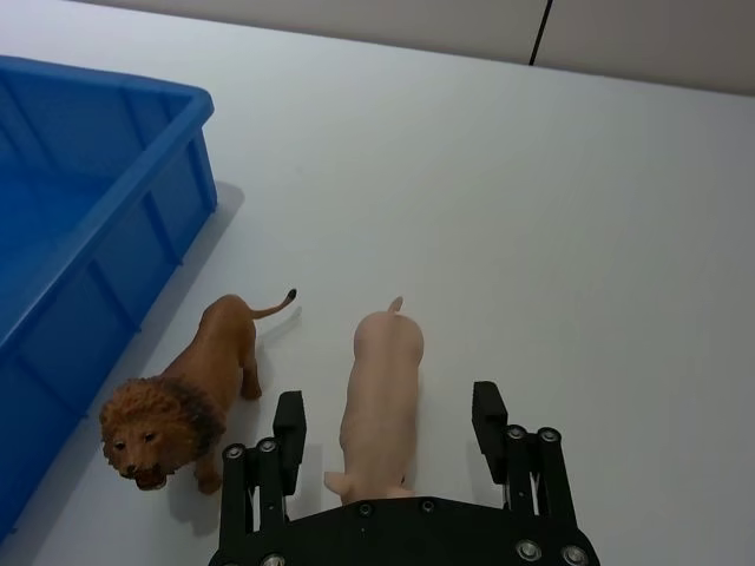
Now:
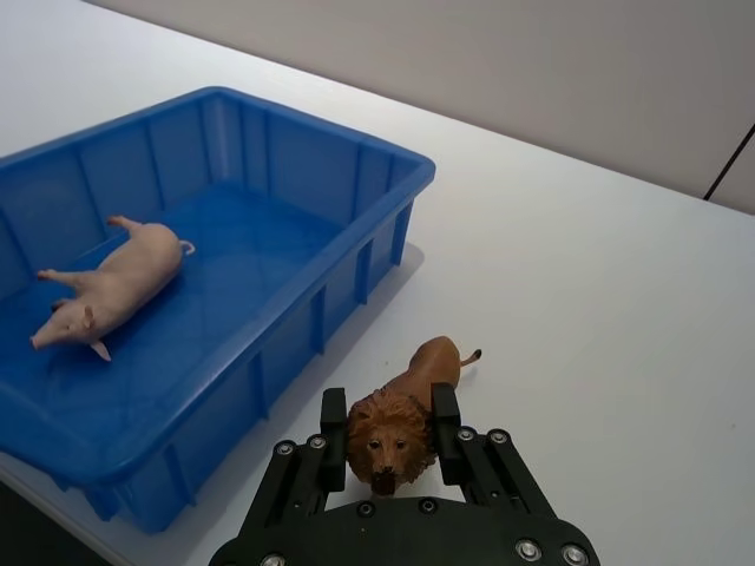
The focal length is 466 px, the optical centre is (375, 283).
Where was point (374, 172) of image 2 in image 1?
[151, 117]
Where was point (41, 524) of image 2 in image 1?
out of view
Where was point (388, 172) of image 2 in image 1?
[165, 112]
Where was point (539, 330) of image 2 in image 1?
[370, 242]
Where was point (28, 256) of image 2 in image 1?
out of view
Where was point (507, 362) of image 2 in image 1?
[339, 284]
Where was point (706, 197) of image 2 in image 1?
[531, 62]
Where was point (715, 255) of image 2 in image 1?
[535, 122]
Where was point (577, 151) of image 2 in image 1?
[399, 38]
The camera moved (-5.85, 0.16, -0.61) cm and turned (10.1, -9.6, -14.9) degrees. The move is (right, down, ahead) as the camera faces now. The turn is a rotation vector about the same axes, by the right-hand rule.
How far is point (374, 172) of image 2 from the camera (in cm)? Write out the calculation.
Match in image 1: (151, 117)
Lens distortion: small
Corrected for the turn = (151, 117) rotated by (-10.1, 9.6, 14.9) degrees = (283, 174)
Parallax in x = 283 − 374 = -91 px
Pixels from centre = 283 − 375 = -92 px
Depth = (focal length × move right − pixels from centre × move ahead) / parallax = (466 × (-5.85) − (-92) × (-0.61)) / (-91) = (-2726.1 − 56.12) / (-91) = -2782.22 / (-91) = 30.6 cm
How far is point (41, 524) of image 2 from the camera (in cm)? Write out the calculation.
Match in image 1: out of view, so can't triangulate
Depth by eye ≈ 18.3 cm
